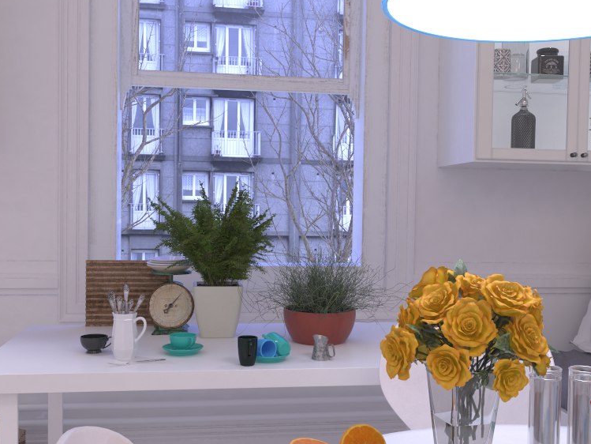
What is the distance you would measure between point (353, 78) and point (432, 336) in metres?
2.16

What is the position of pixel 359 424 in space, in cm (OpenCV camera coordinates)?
(10, 31, 108)

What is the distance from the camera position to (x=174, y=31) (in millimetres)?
2962

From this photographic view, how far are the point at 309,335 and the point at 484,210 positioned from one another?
121 centimetres

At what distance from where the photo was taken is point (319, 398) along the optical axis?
9.44ft

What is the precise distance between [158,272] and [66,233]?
23.1 inches

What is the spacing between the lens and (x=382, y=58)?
298 centimetres

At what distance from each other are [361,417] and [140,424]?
92 cm

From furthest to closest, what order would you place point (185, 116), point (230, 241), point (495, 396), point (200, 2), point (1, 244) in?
point (185, 116) > point (200, 2) > point (1, 244) > point (230, 241) > point (495, 396)

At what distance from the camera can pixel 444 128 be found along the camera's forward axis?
2908 mm

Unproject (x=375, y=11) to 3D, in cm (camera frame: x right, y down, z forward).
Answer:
(34, -89, 297)

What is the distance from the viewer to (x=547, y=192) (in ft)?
10.1

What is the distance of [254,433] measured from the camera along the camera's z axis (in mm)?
2889

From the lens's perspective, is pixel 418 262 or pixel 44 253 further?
pixel 418 262

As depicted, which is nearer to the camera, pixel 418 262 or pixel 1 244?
pixel 1 244

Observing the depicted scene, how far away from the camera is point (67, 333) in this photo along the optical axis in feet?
7.75

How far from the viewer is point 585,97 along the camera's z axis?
105 inches

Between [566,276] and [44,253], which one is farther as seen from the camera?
[566,276]

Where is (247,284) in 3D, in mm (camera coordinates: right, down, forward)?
(-201, 262, 2920)

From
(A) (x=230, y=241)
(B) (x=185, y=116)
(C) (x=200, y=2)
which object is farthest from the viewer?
(B) (x=185, y=116)

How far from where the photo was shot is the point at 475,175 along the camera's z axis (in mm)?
3016

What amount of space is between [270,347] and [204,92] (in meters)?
4.47

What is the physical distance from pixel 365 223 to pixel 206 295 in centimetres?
96
